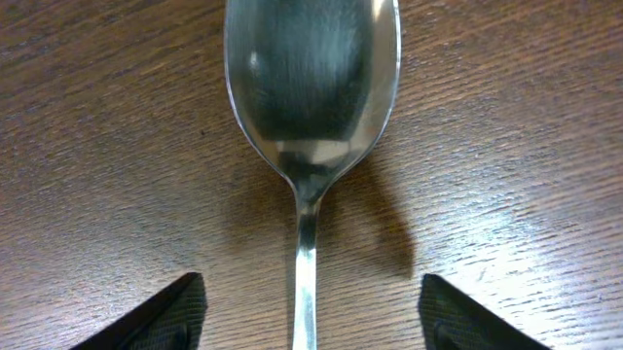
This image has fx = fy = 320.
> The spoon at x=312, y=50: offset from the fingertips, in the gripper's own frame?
0.1cm to the right, 6.7cm up and 0.8cm forward
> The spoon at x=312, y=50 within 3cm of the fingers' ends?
No
